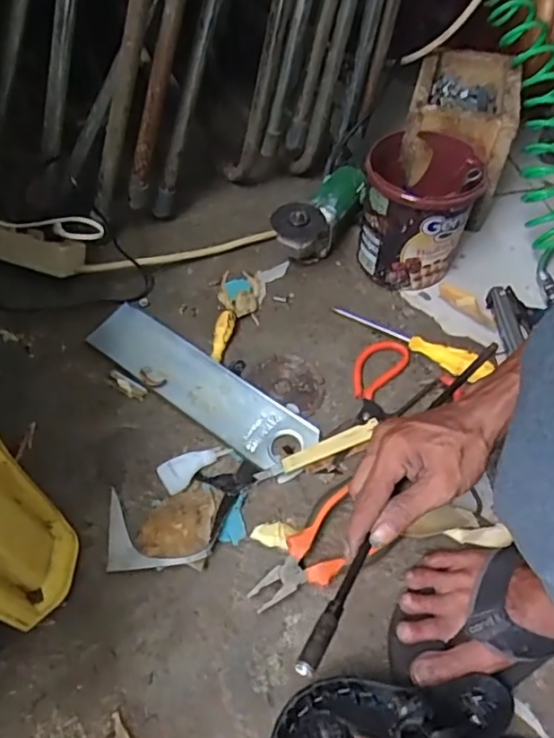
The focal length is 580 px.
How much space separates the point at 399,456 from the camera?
0.448m

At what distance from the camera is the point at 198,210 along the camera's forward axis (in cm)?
87.7

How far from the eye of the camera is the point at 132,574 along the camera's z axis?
55.8 cm

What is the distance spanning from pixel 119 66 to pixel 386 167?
0.369 metres

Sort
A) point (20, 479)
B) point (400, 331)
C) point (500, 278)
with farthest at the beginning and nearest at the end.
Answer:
1. point (500, 278)
2. point (400, 331)
3. point (20, 479)

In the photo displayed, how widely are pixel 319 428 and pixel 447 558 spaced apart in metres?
0.187

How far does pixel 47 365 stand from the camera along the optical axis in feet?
2.260

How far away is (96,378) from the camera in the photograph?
67.7cm

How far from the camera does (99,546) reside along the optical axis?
580mm

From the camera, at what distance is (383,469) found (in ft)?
1.472

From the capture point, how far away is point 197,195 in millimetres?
893

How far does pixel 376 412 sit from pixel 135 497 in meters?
0.283

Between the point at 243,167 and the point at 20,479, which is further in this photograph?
the point at 243,167

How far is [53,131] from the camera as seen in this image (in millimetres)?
732

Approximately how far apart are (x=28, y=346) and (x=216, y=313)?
23.6 centimetres

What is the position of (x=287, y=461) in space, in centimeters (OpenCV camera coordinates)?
(1.1, 9.9, 62.5)

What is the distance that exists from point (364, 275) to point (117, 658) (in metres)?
0.564

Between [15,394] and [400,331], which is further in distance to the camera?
[400,331]

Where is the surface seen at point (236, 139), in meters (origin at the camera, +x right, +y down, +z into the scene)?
(-0.075, -0.422, 1.064)

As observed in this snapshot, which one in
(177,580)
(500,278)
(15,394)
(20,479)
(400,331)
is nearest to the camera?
(20,479)

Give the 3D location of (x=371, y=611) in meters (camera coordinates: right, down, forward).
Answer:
(0.089, 0.229, 0.557)

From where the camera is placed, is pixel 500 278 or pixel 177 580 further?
pixel 500 278

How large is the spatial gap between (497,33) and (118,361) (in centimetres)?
73.4
